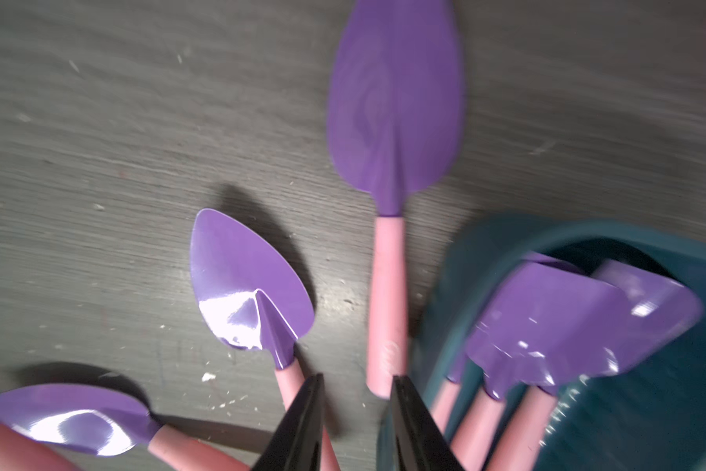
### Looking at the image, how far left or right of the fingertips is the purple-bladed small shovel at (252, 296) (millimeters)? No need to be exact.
73 mm to the left.

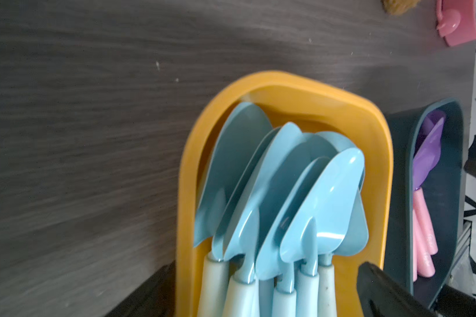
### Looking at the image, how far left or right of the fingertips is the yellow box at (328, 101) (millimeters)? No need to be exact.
38 mm to the right.

